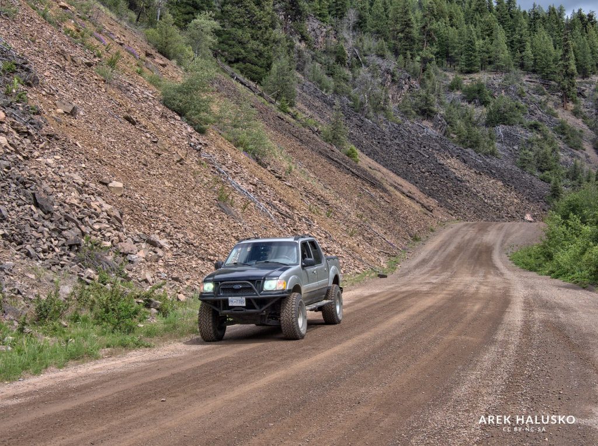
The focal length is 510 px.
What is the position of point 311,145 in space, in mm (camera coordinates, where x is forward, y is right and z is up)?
(42625, 1055, 6502)

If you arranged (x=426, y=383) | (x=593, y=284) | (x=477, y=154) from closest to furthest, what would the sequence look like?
(x=426, y=383), (x=593, y=284), (x=477, y=154)

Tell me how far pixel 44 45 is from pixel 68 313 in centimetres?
1456

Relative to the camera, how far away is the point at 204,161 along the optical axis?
2239cm

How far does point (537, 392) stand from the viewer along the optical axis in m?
5.87

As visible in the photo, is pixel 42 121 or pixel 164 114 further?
pixel 164 114

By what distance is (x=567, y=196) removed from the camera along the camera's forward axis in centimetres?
3775

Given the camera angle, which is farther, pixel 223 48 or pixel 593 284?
pixel 223 48

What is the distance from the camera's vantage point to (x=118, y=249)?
13414 mm

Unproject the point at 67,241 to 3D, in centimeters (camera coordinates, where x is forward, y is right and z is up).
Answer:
(1207, -551, -45)

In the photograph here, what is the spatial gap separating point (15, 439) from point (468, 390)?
15.8 ft

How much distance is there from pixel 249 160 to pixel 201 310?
17.7 metres

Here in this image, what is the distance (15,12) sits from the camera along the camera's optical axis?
20.3 meters

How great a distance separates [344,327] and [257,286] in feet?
8.62

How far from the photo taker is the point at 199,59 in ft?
97.0

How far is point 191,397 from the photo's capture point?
5.97m

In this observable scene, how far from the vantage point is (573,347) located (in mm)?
8406

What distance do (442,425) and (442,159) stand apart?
64.8m

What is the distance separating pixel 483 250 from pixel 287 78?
85.1ft

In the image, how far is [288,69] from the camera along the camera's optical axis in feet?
174

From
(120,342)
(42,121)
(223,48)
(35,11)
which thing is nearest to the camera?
(120,342)

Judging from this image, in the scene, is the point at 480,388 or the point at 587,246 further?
the point at 587,246

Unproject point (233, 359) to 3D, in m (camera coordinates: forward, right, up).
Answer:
(7.97, -1.03, -2.15)
